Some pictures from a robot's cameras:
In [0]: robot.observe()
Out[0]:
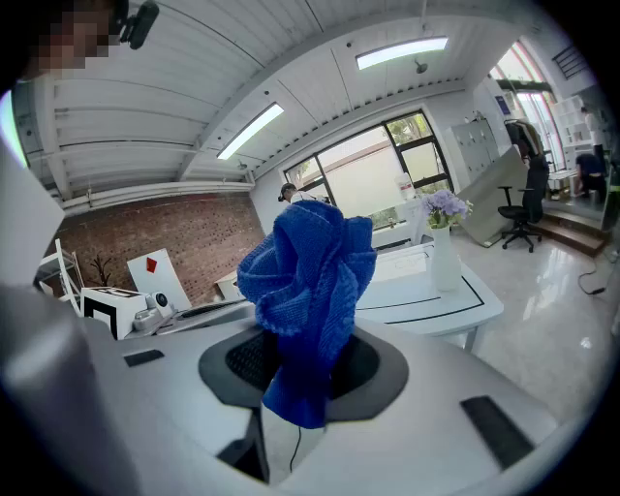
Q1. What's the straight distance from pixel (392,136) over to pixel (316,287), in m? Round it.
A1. They're about 3.7 metres apart.

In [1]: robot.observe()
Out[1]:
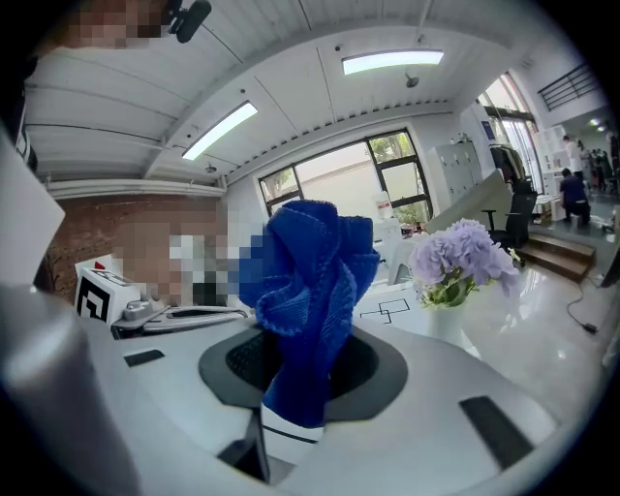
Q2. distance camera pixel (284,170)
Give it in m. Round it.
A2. Pixel (284,170) sits about 3.2 metres away.

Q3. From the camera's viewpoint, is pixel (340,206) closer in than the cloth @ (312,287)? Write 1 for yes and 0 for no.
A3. 0

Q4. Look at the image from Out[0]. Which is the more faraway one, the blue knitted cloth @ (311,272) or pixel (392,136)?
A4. Farther: pixel (392,136)

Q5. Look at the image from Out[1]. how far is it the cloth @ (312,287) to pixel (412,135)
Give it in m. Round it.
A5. Best guess: 3.6 metres.

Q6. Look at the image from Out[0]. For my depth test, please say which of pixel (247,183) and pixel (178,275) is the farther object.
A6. Pixel (247,183) is more distant.

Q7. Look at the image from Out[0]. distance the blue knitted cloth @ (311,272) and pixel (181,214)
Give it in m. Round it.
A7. About 3.3 metres.

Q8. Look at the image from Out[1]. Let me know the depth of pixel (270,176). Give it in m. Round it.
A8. About 3.3 metres from the camera.

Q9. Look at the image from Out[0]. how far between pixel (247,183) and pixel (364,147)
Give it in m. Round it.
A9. Estimated: 3.0 metres.

